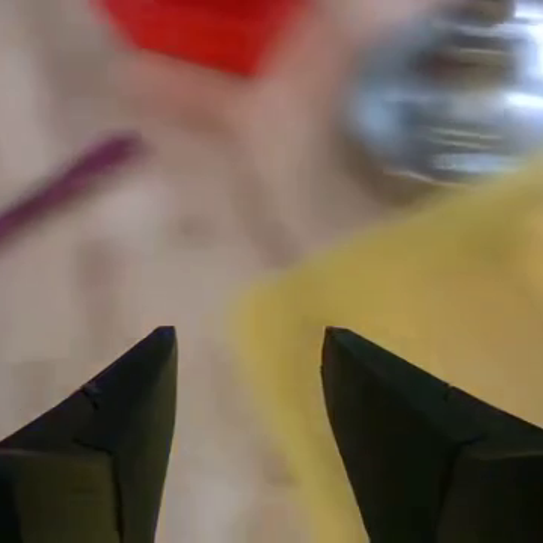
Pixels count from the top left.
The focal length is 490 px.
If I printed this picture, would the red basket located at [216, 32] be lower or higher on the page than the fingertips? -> higher
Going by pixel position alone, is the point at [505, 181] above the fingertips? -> yes
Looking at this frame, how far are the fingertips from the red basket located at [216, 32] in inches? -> 10.3 inches
